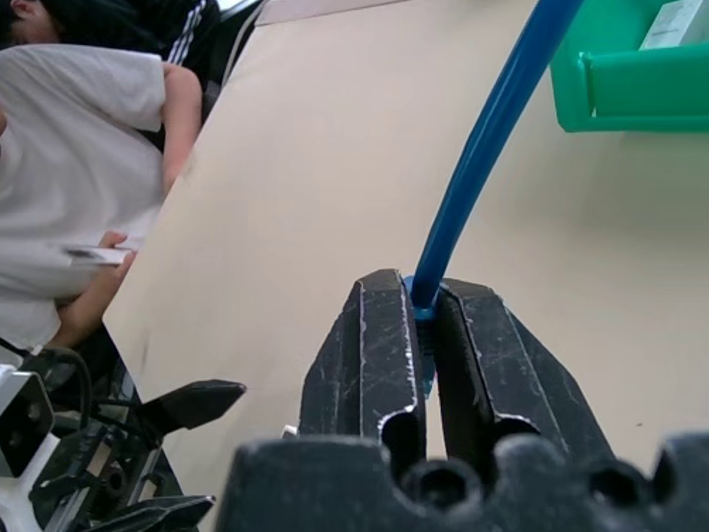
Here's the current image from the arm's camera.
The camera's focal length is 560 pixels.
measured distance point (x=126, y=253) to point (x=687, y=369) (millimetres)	915
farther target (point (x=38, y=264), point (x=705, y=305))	point (x=38, y=264)
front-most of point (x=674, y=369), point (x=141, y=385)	point (x=674, y=369)
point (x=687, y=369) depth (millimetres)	179
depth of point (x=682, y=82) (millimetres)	182
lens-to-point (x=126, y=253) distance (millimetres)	947
